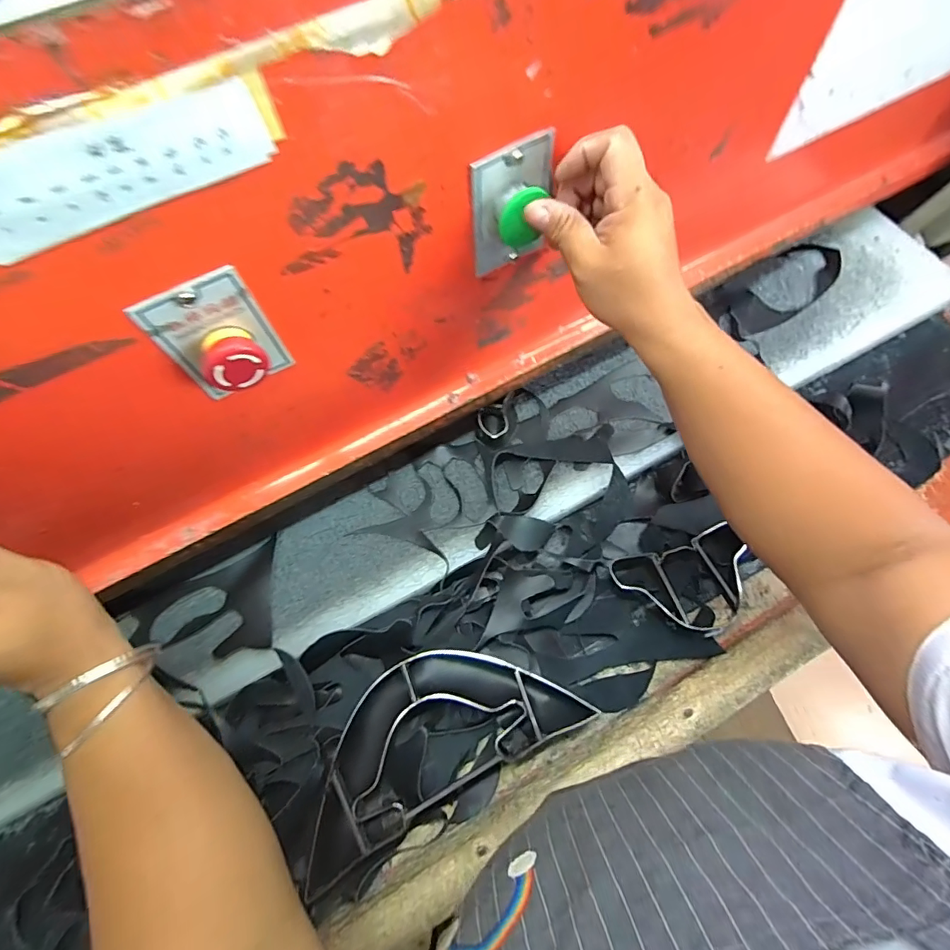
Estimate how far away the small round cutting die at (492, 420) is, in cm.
53.0
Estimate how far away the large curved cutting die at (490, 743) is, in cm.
43.0
